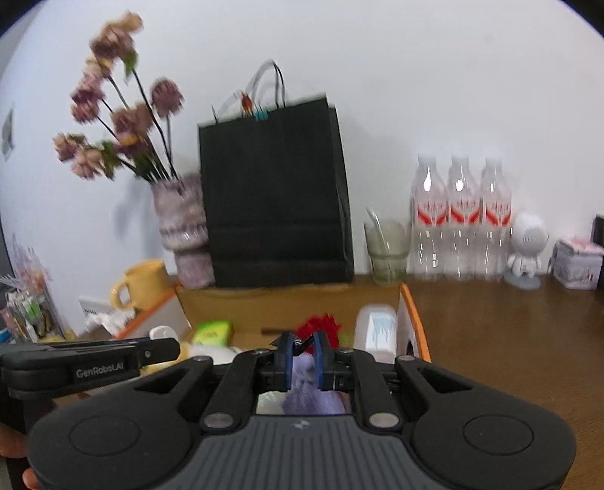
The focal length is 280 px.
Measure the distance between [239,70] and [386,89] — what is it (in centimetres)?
30.1

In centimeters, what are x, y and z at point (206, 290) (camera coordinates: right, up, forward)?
(-13.9, -2.8, 38.6)

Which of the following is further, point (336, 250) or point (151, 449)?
point (336, 250)

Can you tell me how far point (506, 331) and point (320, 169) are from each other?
0.356 m

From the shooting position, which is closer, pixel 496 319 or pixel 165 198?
pixel 496 319

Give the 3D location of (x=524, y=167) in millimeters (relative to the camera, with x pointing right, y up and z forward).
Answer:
(416, 196, 380)

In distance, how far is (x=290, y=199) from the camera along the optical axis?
43.4 cm

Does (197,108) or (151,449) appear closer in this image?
(151,449)

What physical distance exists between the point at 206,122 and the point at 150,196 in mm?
267

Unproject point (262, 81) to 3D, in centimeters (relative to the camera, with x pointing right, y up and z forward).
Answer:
(-8.1, 37.9, 46.5)

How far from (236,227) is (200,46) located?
45.4 centimetres

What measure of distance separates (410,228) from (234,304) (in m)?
0.321

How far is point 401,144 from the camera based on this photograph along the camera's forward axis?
44.7 centimetres

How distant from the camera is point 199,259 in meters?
0.556

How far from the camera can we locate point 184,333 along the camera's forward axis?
39.5 centimetres

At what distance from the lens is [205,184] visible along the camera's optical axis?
46.7 cm

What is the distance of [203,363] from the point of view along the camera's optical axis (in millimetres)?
84

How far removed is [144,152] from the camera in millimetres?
416

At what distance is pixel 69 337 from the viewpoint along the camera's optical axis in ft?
3.927

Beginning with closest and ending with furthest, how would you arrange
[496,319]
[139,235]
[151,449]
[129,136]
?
[151,449]
[496,319]
[129,136]
[139,235]

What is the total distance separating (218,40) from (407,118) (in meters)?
0.441

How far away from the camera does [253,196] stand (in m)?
0.453

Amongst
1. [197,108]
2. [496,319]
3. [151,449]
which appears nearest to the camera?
[151,449]
